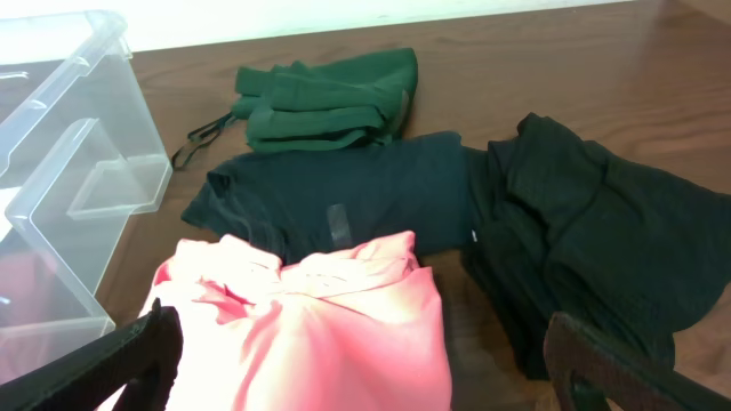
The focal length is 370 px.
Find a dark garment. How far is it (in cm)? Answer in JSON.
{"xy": [303, 201], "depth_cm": 26.3}
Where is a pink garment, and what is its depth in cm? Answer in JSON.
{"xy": [313, 335], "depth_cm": 19.2}
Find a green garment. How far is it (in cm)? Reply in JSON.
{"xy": [334, 106], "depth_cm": 30.0}
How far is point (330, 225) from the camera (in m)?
0.250
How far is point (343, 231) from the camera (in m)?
0.247
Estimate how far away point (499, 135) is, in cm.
36.2
